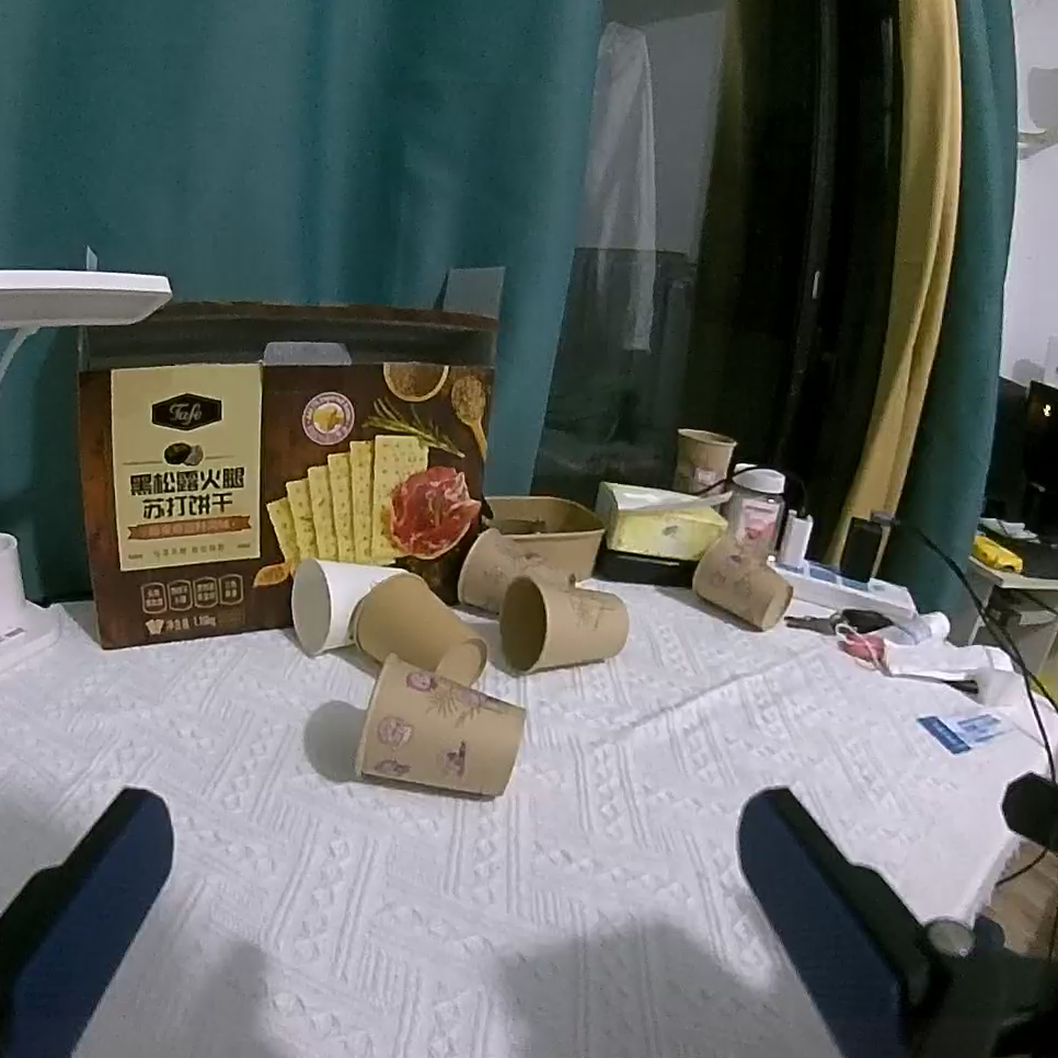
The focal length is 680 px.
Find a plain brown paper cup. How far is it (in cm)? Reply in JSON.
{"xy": [554, 625], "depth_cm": 48.2}
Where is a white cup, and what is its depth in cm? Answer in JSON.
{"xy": [329, 590], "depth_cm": 47.8}
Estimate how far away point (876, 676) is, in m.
0.54
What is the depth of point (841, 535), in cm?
105.0
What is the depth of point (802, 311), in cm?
107.8
